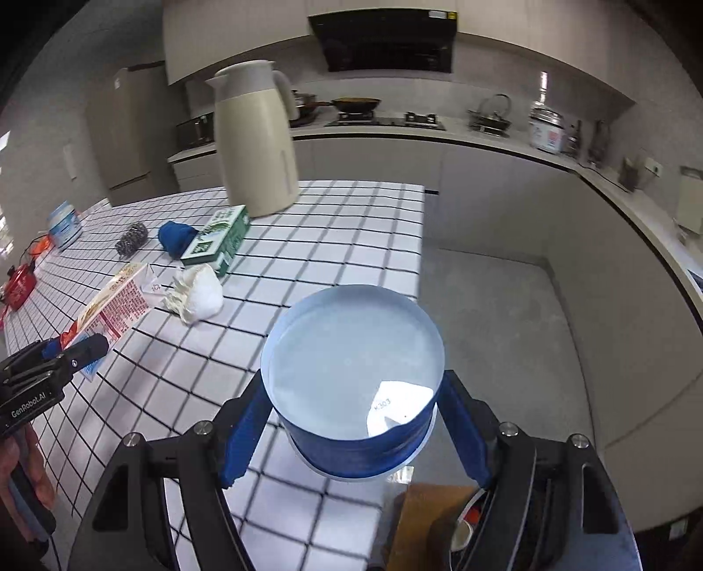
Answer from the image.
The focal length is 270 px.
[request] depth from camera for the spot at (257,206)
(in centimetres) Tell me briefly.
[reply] The range from the camera to the spot at (257,206) is 38.6 centimetres.
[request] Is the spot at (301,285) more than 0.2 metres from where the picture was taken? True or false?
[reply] True
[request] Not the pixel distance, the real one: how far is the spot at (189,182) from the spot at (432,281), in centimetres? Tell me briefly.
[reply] The Euclidean distance from the spot at (189,182) to the spot at (432,281) measures 201.7 centimetres.
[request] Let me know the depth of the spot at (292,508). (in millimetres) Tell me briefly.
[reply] In camera coordinates, the spot at (292,508) has a depth of 132 millimetres.
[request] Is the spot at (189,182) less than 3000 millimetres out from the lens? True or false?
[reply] True
